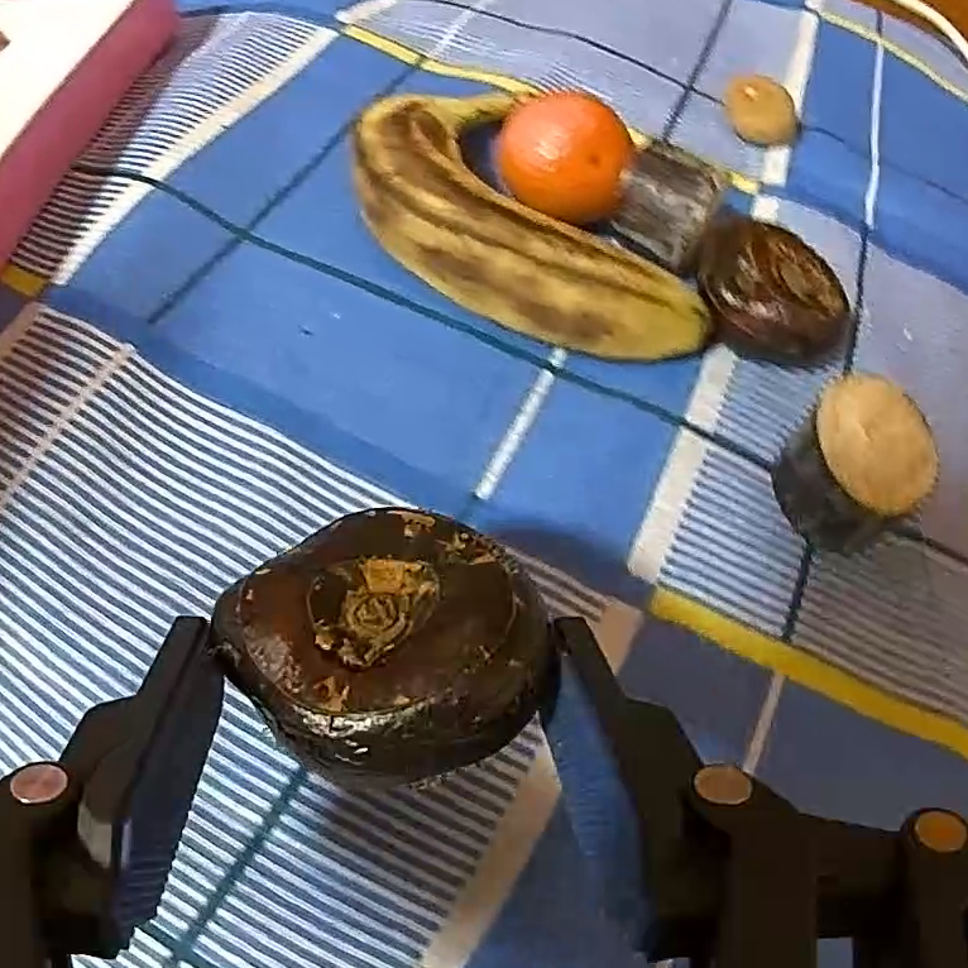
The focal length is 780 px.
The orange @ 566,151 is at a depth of 197 millimeters.
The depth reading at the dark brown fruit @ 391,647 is 104 millimeters.
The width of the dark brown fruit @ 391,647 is 43 millimeters.
